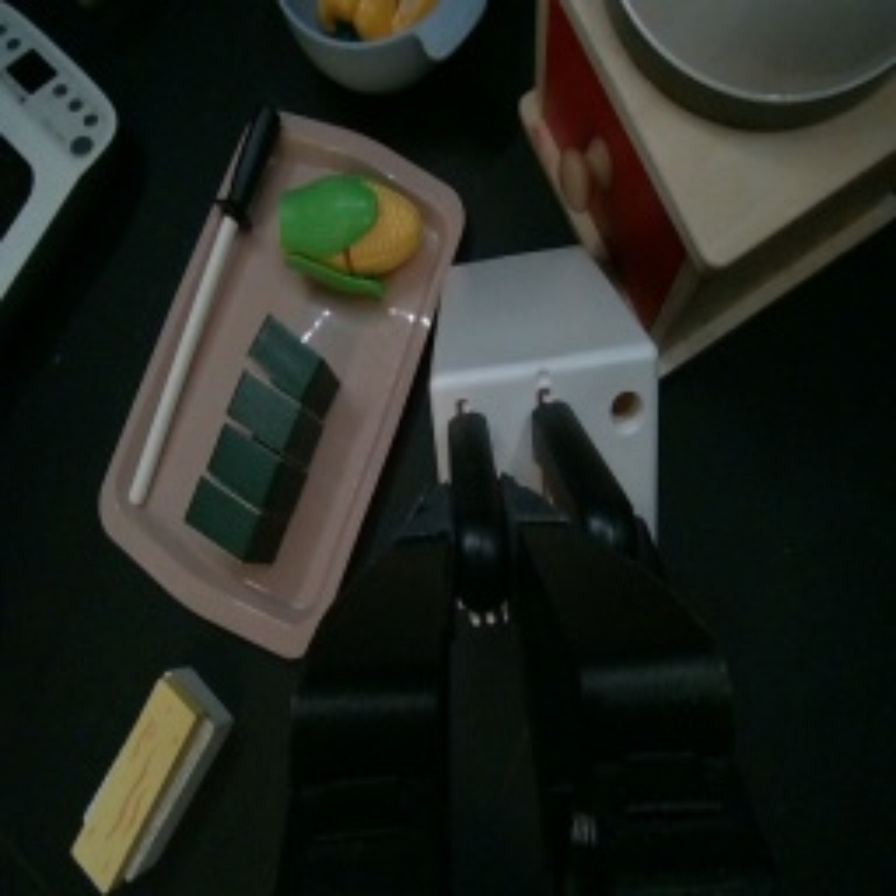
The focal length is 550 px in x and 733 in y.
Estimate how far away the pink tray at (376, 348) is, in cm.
32.1
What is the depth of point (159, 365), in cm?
31.5
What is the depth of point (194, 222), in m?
0.342
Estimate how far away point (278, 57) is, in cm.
35.5
